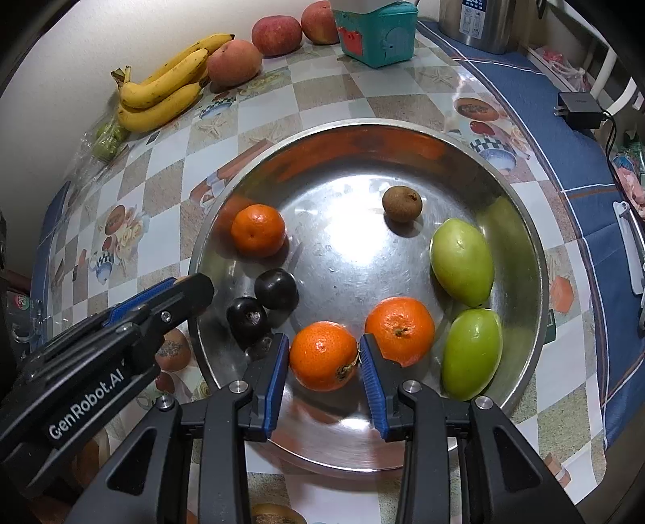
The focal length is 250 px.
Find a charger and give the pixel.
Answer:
(579, 105)

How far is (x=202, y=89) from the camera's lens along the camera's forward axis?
0.262m

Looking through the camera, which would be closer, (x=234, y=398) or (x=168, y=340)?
(x=234, y=398)

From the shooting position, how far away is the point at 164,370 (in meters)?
0.176

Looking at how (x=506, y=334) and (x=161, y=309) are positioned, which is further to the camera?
(x=506, y=334)

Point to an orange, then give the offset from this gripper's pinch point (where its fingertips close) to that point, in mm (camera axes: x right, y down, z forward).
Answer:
[323,355], offset (0, -2, -23)

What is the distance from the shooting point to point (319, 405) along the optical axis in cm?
14.8

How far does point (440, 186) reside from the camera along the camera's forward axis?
15.7cm

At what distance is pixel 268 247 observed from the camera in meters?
0.156

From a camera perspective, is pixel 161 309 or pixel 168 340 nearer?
pixel 161 309

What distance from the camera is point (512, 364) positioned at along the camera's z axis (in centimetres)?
11.0

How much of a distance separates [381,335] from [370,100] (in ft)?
0.699

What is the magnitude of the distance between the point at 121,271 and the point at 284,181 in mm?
211

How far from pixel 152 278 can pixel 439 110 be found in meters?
0.320

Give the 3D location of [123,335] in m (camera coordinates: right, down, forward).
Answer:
(-0.067, 0.019, 0.062)

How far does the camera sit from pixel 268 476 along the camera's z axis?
141 mm

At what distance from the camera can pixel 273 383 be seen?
8.0cm

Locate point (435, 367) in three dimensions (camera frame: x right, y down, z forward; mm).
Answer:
(74, 58, 140)

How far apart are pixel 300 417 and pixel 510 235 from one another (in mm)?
184
